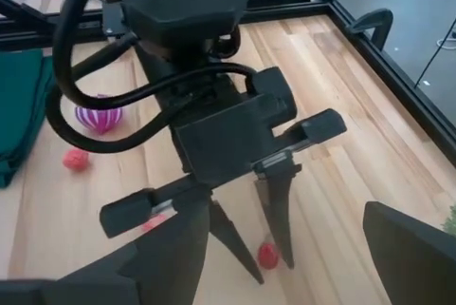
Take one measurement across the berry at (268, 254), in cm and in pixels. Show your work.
Physical size ≈ 2.6 cm
Edges: (268, 242), (268, 269)
Apparent size = 269 - 242 = 27 px
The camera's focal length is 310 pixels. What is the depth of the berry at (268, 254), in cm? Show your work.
Distance from the camera = focal length · physical size / apparent size = 310 · 2.6 / 27 = 29.9 cm
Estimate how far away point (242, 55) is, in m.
0.53
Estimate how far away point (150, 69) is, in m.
0.22
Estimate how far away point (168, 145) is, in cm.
40.0
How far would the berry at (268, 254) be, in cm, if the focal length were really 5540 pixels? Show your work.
Distance from the camera = focal length · physical size / apparent size = 5540 · 2.6 / 27 = 533.5 cm
